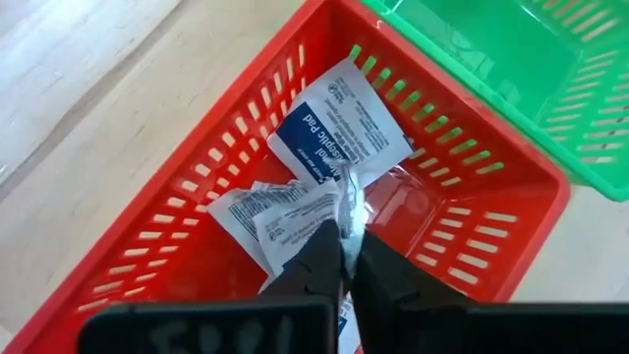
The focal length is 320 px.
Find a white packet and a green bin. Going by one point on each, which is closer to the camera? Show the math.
White packet: at (339, 126), depth ≈ 13.7 cm
Green bin: at (536, 52), depth ≈ 17.7 cm
Depths: 13.7 < 17.7
Answer: white packet
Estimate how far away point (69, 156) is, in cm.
14.4
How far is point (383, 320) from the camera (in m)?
0.068
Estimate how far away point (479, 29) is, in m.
0.174
